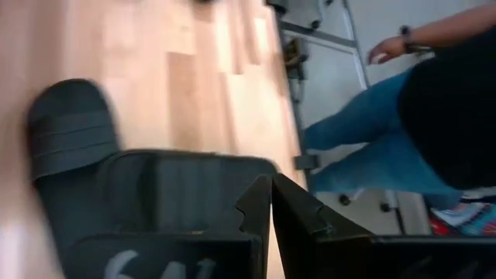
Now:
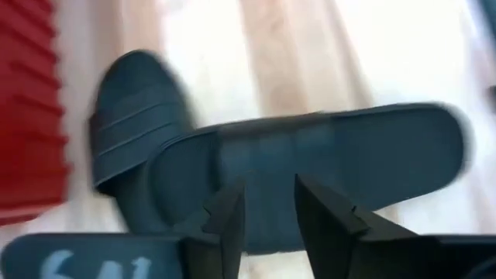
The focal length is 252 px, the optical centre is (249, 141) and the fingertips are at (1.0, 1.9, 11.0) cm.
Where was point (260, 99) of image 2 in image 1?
[171, 136]
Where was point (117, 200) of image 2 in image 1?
[39, 190]
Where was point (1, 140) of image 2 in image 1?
out of view
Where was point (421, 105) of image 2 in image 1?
[264, 159]
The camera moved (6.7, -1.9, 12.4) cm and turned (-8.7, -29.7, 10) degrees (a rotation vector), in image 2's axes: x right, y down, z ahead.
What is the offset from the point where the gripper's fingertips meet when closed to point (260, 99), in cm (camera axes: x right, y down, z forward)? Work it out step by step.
Same point in image 1: (171, 136)
Lens distortion: small
With the camera's turn undone = (171, 136) rotated by (8.7, 29.7, -10) degrees = (301, 99)
Disparity in x = 301 - 260 = 41 px
Pixels from centre = 301 - 249 = 52 px
Depth = (focal length · move right - pixels from centre · move ahead) / disparity = (252 · 6.7 - 52 · 12.4) / 41 = (1688.4 - 644.8) / 41 = 1043.6 / 41 = 25.5 cm
Right of the camera = (x - centre x) · depth / focal length = (260 - 249) · 25.5 / 252 = 1.1 cm
Down from the camera = (y - centre y) · depth / focal length = (99 - 141) · 25.5 / 252 = -4.2 cm
From the fingertips = (right, down, depth) - fingertips = (1.1, -4.2, 25.5) - (1.0, 1.9, 11.0) = (0.1, -6.1, 14.5) cm
Between the fingers? no
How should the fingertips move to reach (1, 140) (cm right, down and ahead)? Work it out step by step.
Same point in image 1: out of view, so can't triangulate
Estimated depth ≈ 19.3 cm
Right of the camera ≈ -19.3 cm
Down from the camera ≈ -0.1 cm
From the fingertips = (right, down, depth) - fingertips = (-19.3, -0.1, 19.3) - (1.0, 1.9, 11.0) = (-20.3, -2.0, 8.3) cm
Between the fingers? no
